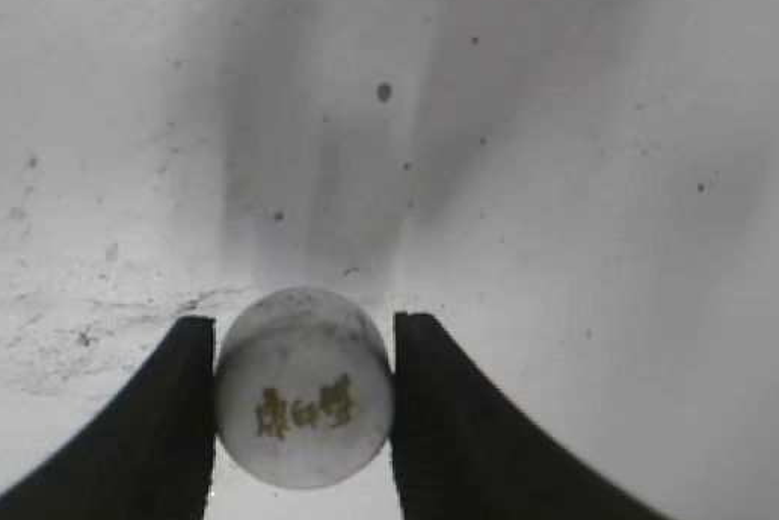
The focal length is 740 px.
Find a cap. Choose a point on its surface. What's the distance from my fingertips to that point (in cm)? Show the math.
Where the fingertips would meet: at (307, 370), depth ≈ 12.1 cm
Cap: at (304, 387), depth ≈ 11.0 cm
Forward = object depth − fingertip depth = 11.0 − 12.1 = -1.1 cm
Right of the fingertips ≈ 0.0 cm
Down from the fingertips ≈ 0.0 cm
Straight-line distance = √(forward² + right² + down²) = √((-1.1)² + 0.0² + 0.0²) = 1.1 cm
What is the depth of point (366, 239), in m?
0.140
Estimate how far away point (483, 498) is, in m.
0.071
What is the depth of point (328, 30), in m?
0.125
